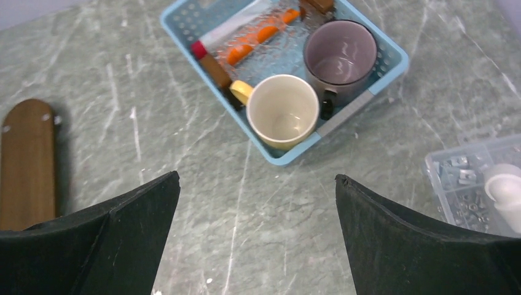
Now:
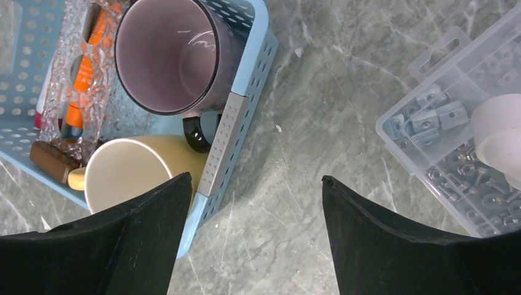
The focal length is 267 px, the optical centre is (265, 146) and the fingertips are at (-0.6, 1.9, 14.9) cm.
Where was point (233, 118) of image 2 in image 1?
[353, 109]
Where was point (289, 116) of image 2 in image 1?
[366, 131]
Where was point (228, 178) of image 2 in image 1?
[306, 148]
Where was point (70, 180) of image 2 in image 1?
[234, 85]
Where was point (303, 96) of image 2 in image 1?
[381, 125]
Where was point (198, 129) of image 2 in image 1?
[330, 101]
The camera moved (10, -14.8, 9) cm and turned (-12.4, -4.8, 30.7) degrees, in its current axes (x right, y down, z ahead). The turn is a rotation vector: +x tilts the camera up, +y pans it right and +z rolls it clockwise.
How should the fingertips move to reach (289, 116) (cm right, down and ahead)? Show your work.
In image 1: (366, 131)
Lens distortion: small
Without the rotation = (366, 131) rotated by (12.4, 4.8, -30.7) degrees = (358, 11)
Disparity in y = 11 - 116 = -105 px
Pixels from centre = 11 - 146 = -135 px
Depth = (focal length * move down - pixels from centre * move ahead) / disparity = (267 * (-14.8) - (-135) * 9) / (-105) = (-3951.6 - (-1215)) / (-105) = -2736.6 / (-105) = 26.1 cm
Right of the camera = (x - centre x) * depth / focal length = (289 - 265) * 26.1 / 267 = 2.3 cm
Down from the camera = (y - centre y) * depth / focal length = (116 - 146) * 26.1 / 267 = -2.9 cm
From the fingertips = (right, down, depth) - fingertips = (2.3, -2.9, 26.1) - (-0.6, 1.9, 14.9) = (2.9, -4.8, 11.2) cm
Is that point where the fingertips would close? no
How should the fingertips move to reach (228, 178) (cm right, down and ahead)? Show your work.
In image 1: (306, 148)
Lens distortion: small
Without the rotation = (306, 148) rotated by (12.4, 4.8, -30.7) degrees = (309, 63)
Disparity in y = 63 - 178 = -115 px
Pixels from centre = 63 - 146 = -83 px
Depth = (focal length * move down - pixels from centre * move ahead) / disparity = (267 * (-14.8) - (-83) * 9) / (-115) = (-3951.6 - (-747)) / (-115) = -3204.6 / (-115) = 27.9 cm
Right of the camera = (x - centre x) * depth / focal length = (228 - 265) * 27.9 / 267 = -3.9 cm
Down from the camera = (y - centre y) * depth / focal length = (178 - 146) * 27.9 / 267 = 3.3 cm
From the fingertips = (right, down, depth) - fingertips = (-3.9, 3.3, 27.9) - (-0.6, 1.9, 14.9) = (-3.3, 1.4, 13.0) cm
Is that point where the fingertips would close? no
